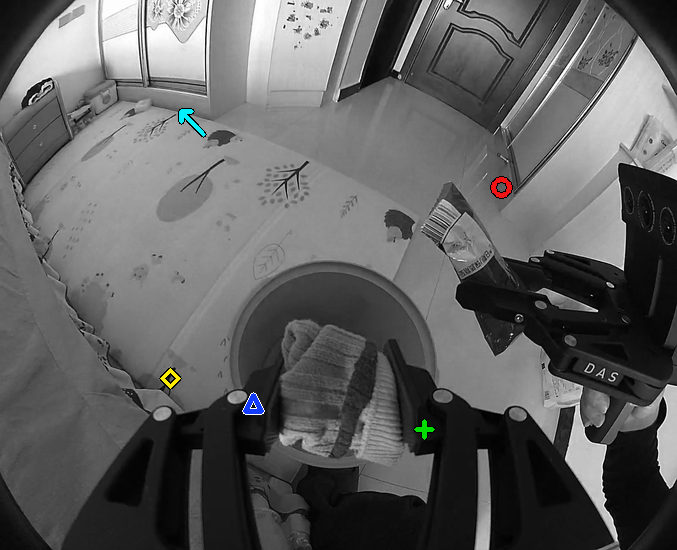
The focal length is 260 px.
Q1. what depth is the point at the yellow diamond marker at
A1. I'd say 46.6 cm.

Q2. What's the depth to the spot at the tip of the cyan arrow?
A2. Depth: 87.0 cm.

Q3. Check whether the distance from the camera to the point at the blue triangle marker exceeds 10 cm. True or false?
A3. False

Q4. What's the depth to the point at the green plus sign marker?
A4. 6.7 cm.

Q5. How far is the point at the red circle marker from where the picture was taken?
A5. 114.8 cm or so.

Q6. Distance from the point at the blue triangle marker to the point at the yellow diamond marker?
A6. The distance is about 55.4 cm.

